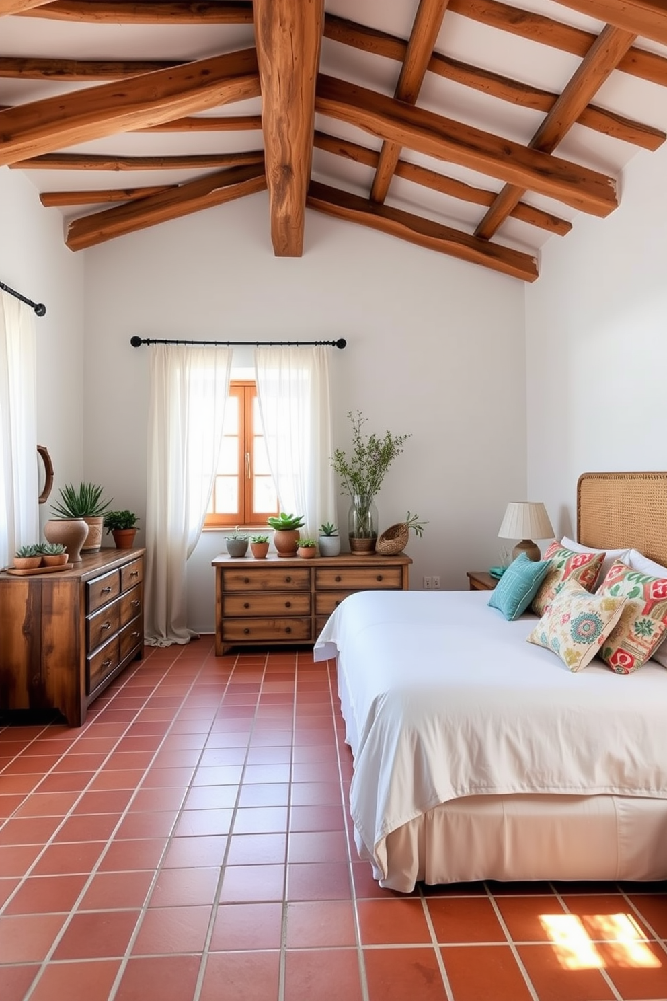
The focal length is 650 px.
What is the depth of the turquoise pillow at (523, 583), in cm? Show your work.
Endpoints: (543, 559), (505, 619)
Actual size ~ 34.1 cm
Size in the image = sqrt((543 - 505)**2 + (619 - 559)**2) = 71 px
Distance = focal length * actual size / size in the image = 650 * 34.1 / 71 = 312.2 cm
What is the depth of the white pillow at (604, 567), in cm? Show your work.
Endpoints: (562, 537), (595, 587)
Actual size ~ 28.7 cm
Size in the image = sqrt((595 - 562)**2 + (587 - 537)**2) = 60 px
Distance = focal length * actual size / size in the image = 650 * 28.7 / 60 = 310.9 cm
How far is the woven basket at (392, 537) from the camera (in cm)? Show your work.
Endpoints: (377, 539), (409, 539)
Actual size ~ 23.0 cm
Size in the image = 409 - 377 = 32 px
Distance = focal length * actual size / size in the image = 650 * 23.0 / 32 = 467.2 cm
